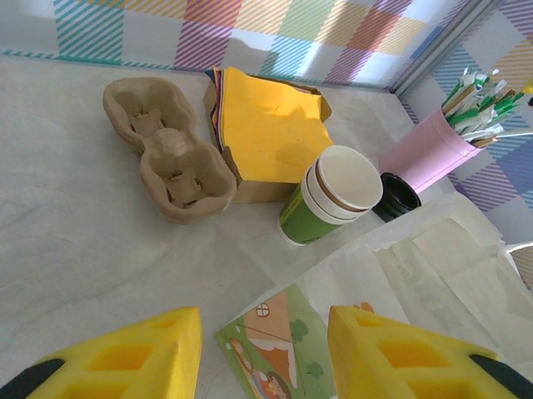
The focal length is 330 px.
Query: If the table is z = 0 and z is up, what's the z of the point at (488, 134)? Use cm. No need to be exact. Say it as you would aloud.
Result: Eighteen centimetres
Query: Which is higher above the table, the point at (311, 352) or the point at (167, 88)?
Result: The point at (311, 352)
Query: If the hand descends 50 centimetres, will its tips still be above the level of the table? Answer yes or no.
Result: No
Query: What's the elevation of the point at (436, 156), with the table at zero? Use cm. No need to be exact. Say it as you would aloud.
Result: Eleven centimetres
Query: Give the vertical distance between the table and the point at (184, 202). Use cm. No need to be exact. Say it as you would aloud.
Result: Two centimetres
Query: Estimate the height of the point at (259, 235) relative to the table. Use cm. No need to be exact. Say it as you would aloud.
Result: Zero centimetres
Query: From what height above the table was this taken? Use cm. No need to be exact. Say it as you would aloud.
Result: Thirty-eight centimetres
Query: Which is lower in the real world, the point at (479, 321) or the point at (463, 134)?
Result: The point at (463, 134)
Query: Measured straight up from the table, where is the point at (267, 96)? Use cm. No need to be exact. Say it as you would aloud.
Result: Six centimetres
